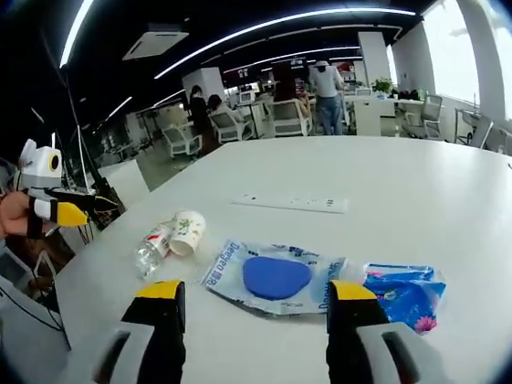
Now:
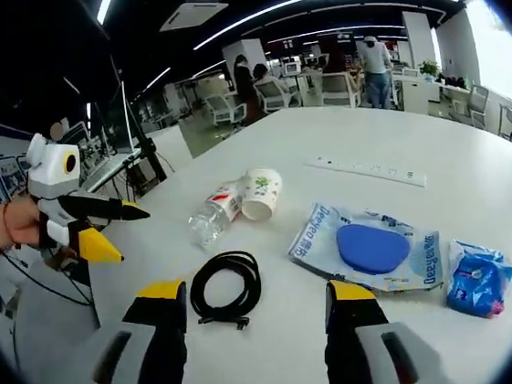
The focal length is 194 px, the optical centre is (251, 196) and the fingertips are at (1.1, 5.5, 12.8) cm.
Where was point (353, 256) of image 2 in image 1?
[255, 284]
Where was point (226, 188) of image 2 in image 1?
[159, 229]
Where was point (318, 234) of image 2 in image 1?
[228, 266]
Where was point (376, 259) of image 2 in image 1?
[276, 286]
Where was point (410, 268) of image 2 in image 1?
[308, 293]
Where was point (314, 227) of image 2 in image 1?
[224, 260]
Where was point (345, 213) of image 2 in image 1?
[254, 247]
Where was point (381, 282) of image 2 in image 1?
[276, 306]
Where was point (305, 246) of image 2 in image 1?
[215, 277]
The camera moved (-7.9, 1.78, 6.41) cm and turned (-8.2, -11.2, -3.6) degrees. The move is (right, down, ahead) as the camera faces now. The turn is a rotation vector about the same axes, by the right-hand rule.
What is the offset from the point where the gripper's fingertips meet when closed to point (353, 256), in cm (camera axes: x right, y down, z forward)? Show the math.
Same point in image 1: (255, 284)
Lens distortion: too large to triangulate
Estimated depth ≈ 21.2 cm
Right of the camera ≈ 12.9 cm
Down from the camera ≈ 7.6 cm
Offset = (right, down, depth) - fingertips = (12.9, 7.6, 21.2) - (1.1, 5.5, 12.8) = (11.8, 2.1, 8.4) cm
Would the fingertips close on that exact spot? no
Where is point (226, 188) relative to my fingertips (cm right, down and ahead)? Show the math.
Same point in image 1: (159, 229)
Lens distortion: too large to triangulate
Estimated depth ≈ 35.2 cm
Right of the camera = (x - centre x) · depth / focal length = (226 - 251) · 35.2 / 194 = -4.5 cm
Down from the camera = (y - centre y) · depth / focal length = (188 - 196) · 35.2 / 194 = -1.5 cm
Offset = (right, down, depth) - fingertips = (-4.5, -1.5, 35.2) - (1.1, 5.5, 12.8) = (-5.6, -7.0, 22.4) cm
Would the fingertips close on that exact spot? no
